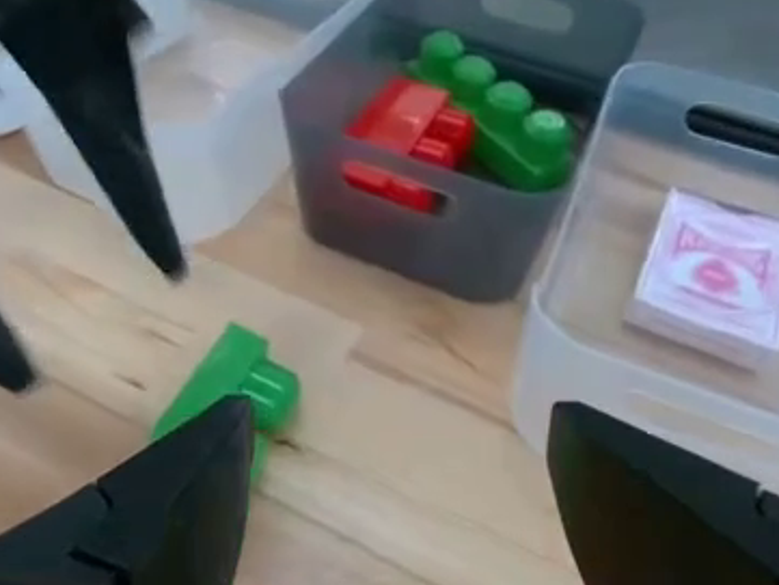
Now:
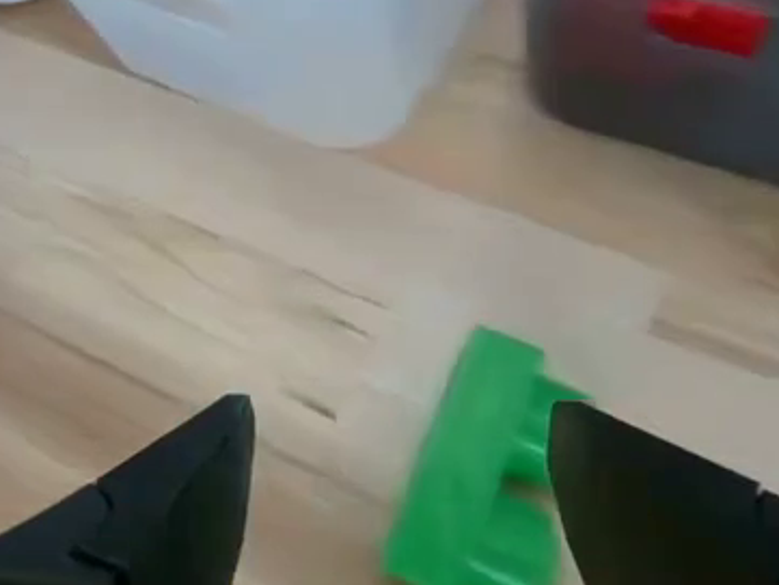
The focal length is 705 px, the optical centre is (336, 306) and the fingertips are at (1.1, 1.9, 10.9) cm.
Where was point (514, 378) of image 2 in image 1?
[244, 355]
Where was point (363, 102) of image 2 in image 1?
[200, 213]
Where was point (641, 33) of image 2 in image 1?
[354, 188]
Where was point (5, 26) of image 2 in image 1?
out of view
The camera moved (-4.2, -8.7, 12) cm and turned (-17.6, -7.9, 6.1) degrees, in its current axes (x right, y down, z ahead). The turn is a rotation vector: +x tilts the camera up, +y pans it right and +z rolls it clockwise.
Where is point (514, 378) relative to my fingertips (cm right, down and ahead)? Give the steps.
In image 1: (244, 355)
Lens distortion: small
Without the rotation = (244, 355) rotated by (17.6, 7.9, -6.1) degrees = (335, 140)
Shift in y = 140 - 378 = -238 px
Pixels from centre = 140 - 306 = -166 px
Depth = (focal length * move down - pixels from centre * move ahead) / shift = (705 * (-8.7) - (-166) * 12) / (-238) = (-6133.5 - (-1992)) / (-238) = -4141.5 / (-238) = 17.4 cm
Right of the camera = (x - centre x) * depth / focal length = (514 - 336) * 17.4 / 705 = 4.4 cm
Down from the camera = (y - centre y) * depth / focal length = (378 - 306) * 17.4 / 705 = 1.8 cm
Offset = (right, down, depth) - fingertips = (4.4, 1.8, 17.4) - (1.1, 1.9, 10.9) = (3.3, -0.1, 6.5) cm
Would the fingertips close on that exact spot? no
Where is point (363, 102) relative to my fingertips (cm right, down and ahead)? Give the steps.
In image 1: (200, 213)
Lens distortion: small
Without the rotation = (200, 213) rotated by (17.6, 7.9, -6.1) degrees = (270, -9)
Shift in y = -9 - 102 = -111 px
Pixels from centre = -9 - 306 = -315 px
Depth = (focal length * move down - pixels from centre * move ahead) / shift = (705 * (-8.7) - (-315) * 12) / (-111) = (-6133.5 - (-3780)) / (-111) = -2353.5 / (-111) = 21.2 cm
Right of the camera = (x - centre x) * depth / focal length = (363 - 336) * 21.2 / 705 = 0.8 cm
Down from the camera = (y - centre y) * depth / focal length = (102 - 306) * 21.2 / 705 = -6.1 cm
Offset = (right, down, depth) - fingertips = (0.8, -6.1, 21.2) - (1.1, 1.9, 10.9) = (-0.3, -8.0, 10.3) cm
Would the fingertips close on that exact spot? no
